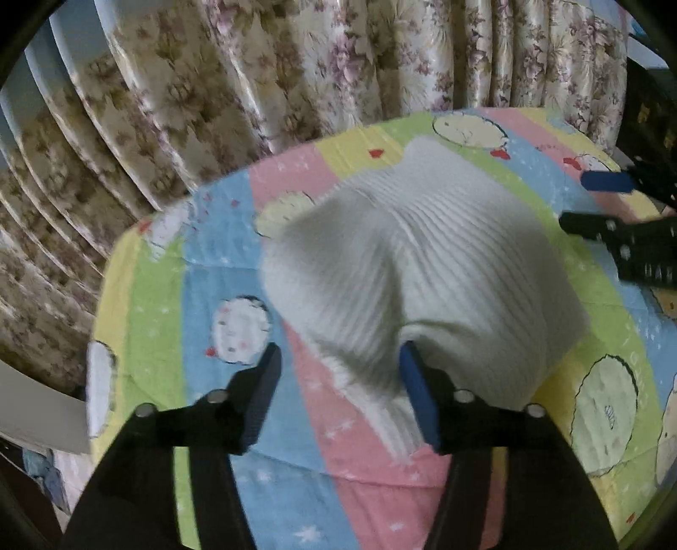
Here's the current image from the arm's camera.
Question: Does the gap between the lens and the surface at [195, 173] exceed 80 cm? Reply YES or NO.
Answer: NO.

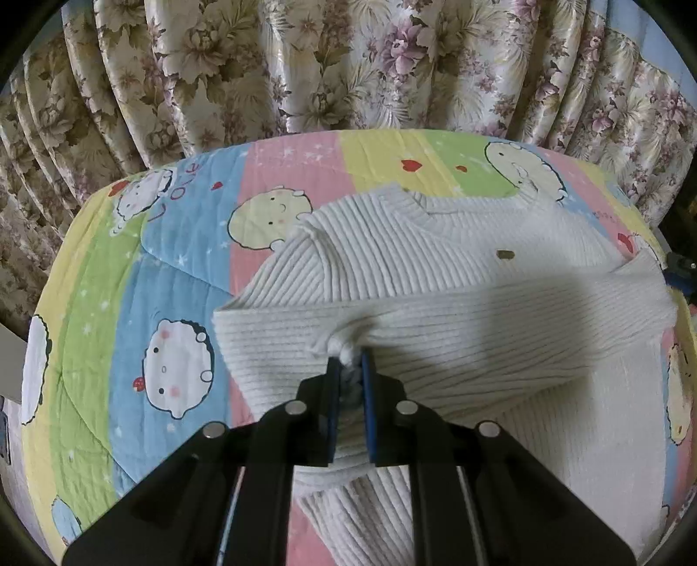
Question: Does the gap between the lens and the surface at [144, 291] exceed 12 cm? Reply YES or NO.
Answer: YES.

